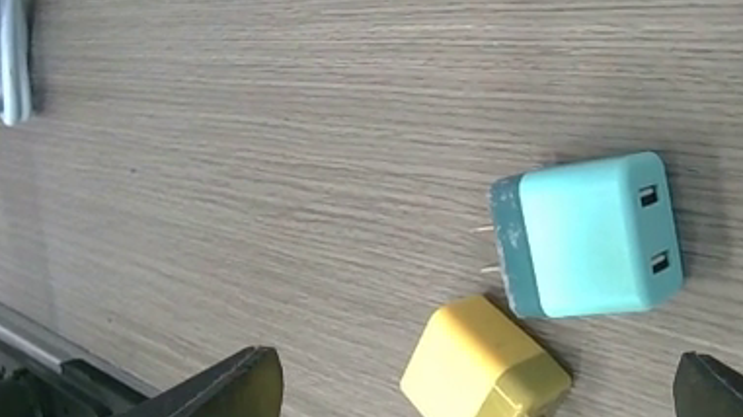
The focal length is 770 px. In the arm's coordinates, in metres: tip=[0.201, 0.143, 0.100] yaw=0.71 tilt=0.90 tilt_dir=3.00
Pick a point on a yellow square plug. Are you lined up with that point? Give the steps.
Yellow square plug: at (482, 382)
Where the gripper would land, going straight down: (632, 297)
Error right in the picture: about -0.048 m
Error up in the picture: about -0.036 m
Picture right, in the arm's axes = (cos(yaw), sin(yaw)) = (cos(0.71), sin(0.71)) = (0.758, 0.652)
Picture up, in the arm's axes = (-sin(yaw), cos(yaw)) = (-0.652, 0.758)
Move = error right * picture right + error up * picture up = -0.048 * (0.758, 0.652) + (-0.036) * (-0.652, 0.758) = (-0.013, -0.059) m
New position = tip + move = (0.201, 0.143) + (-0.013, -0.059) = (0.188, 0.084) m
Length of the move = sqrt((-0.013)^2 + (-0.059)^2) = 0.060 m
Lined up (within 0.02 m)? 0.060 >= 0.02, so no
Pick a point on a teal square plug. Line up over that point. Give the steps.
Teal square plug: at (593, 240)
Where the gripper would land, going straight down: (632, 297)
Error right in the picture: about -0.011 m
Error up in the picture: about 0.013 m
Picture right, in the arm's axes = (cos(yaw), sin(yaw)) = (cos(0.71), sin(0.71)) = (0.758, 0.652)
Picture up, in the arm's axes = (-sin(yaw), cos(yaw)) = (-0.652, 0.758)
Move = error right * picture right + error up * picture up = -0.011 * (0.758, 0.652) + 0.013 * (-0.652, 0.758) = (-0.017, 0.003) m
New position = tip + move = (0.201, 0.143) + (-0.017, 0.003) = (0.184, 0.146) m
Length of the move = sqrt((-0.017)^2 + 0.003^2) = 0.017 m
Lined up before moving (within 0.02 m)? 0.017 < 0.02, so yes
